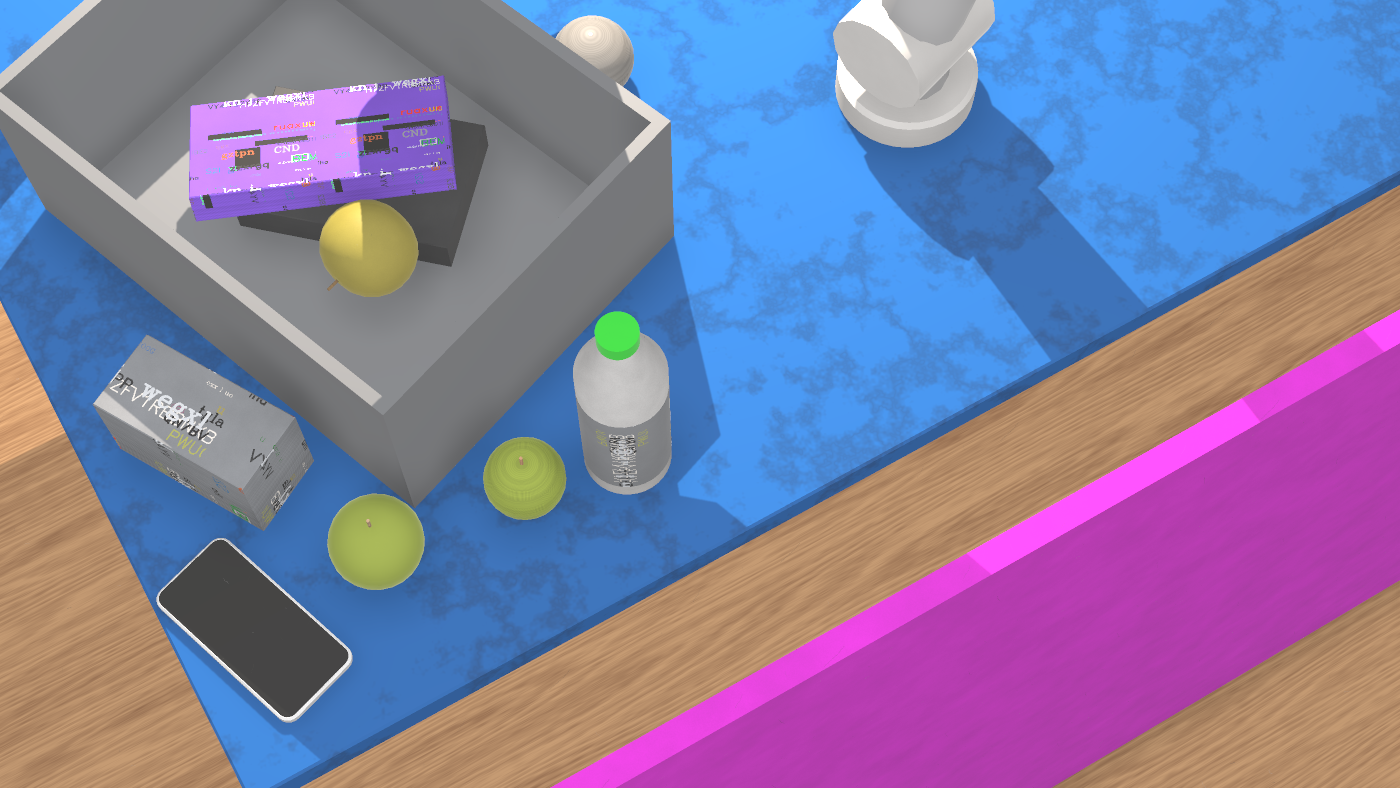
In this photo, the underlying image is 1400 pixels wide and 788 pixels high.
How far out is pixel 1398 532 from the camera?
209.1cm

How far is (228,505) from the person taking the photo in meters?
1.573

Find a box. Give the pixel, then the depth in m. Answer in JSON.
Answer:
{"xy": [320, 148], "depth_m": 1.609}

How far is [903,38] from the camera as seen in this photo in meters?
1.606

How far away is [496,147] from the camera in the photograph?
171.6 centimetres

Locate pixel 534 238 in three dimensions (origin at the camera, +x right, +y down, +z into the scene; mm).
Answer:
(-130, -122, 1681)

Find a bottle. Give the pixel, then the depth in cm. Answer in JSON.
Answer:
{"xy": [623, 406], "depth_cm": 145.7}

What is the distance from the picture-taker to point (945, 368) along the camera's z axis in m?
1.636

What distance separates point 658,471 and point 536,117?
30.4 centimetres

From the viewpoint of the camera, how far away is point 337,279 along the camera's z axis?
160.0 centimetres

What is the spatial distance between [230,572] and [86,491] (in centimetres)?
94.1

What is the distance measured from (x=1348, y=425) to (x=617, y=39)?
63.2cm

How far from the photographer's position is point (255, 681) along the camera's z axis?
152.6 centimetres

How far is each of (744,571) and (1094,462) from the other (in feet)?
1.385

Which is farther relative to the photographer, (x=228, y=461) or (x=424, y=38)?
(x=424, y=38)

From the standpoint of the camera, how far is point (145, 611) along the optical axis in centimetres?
237.1

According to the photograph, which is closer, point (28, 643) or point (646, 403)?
point (646, 403)

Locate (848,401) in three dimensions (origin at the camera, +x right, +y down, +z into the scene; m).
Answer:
(0.113, 0.006, 1.625)

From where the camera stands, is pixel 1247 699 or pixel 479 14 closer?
pixel 479 14
